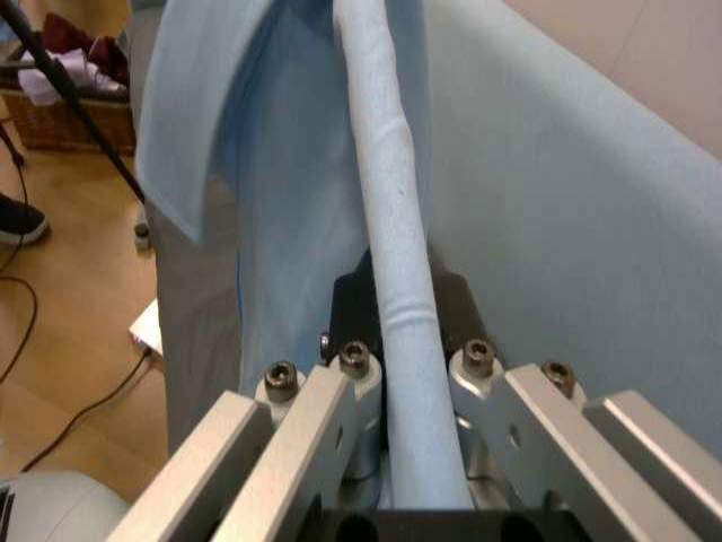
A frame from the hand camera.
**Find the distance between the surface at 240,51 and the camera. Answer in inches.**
5.6

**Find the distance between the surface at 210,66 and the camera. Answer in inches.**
5.8

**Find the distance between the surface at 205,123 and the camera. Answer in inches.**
5.9

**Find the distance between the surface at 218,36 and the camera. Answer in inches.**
5.6

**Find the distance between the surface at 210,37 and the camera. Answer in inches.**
5.7

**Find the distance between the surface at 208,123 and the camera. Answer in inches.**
5.9

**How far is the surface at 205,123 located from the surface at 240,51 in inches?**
1.0

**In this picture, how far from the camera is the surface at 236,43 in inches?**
5.6

